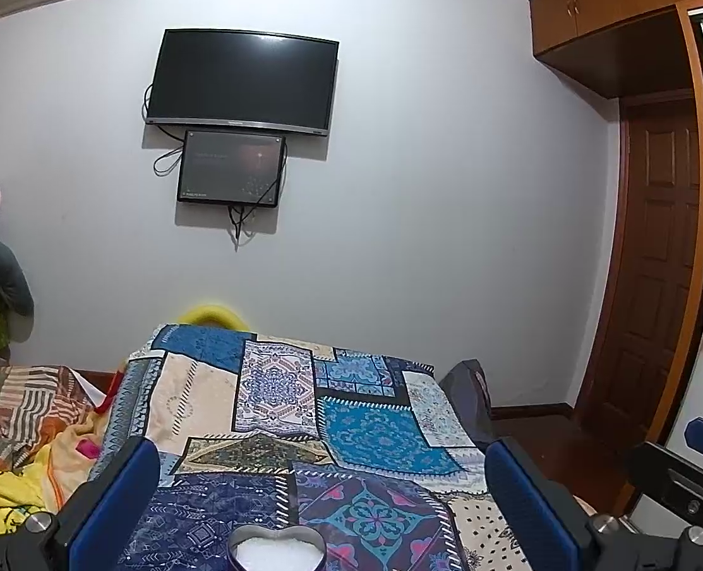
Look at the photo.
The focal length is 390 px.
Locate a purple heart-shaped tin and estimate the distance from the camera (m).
(277, 561), 0.30 meters
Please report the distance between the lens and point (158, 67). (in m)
Approximately 1.24 meters.
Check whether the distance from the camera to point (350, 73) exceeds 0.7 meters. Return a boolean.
True
